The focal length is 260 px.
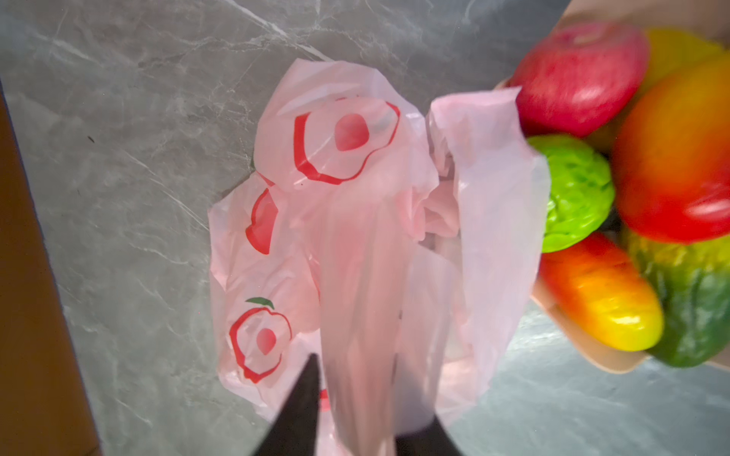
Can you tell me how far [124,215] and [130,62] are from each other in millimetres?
170

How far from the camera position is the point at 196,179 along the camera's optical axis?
29.4 cm

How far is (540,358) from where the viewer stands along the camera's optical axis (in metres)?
0.240

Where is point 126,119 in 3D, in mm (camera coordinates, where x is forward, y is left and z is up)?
(307, 275, 117)

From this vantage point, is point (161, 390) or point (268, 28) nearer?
point (268, 28)

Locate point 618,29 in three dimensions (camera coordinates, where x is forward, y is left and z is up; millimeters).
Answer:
(138, -142, 98)

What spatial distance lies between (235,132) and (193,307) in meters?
0.199

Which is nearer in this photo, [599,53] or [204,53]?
[599,53]

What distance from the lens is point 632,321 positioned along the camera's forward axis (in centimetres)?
14.9

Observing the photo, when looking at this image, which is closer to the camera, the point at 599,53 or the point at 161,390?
the point at 599,53

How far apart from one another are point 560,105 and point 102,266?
48.9 cm

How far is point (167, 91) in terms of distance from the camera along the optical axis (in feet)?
0.966

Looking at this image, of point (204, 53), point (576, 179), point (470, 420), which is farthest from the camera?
point (204, 53)

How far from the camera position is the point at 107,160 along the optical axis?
31.5cm

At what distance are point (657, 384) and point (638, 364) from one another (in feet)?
0.334

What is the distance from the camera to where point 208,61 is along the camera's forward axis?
283mm

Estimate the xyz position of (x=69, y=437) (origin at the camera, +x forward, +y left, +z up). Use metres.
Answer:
(0.358, 0.400, -0.280)

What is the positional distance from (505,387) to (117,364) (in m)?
0.465

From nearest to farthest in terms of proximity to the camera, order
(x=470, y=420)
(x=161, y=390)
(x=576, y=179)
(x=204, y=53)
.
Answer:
(x=576, y=179) → (x=470, y=420) → (x=204, y=53) → (x=161, y=390)

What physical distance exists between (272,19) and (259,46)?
2.9 cm

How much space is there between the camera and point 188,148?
0.294 metres

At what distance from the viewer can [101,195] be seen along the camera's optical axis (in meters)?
0.320

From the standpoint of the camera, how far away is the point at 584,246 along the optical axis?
16.3 centimetres
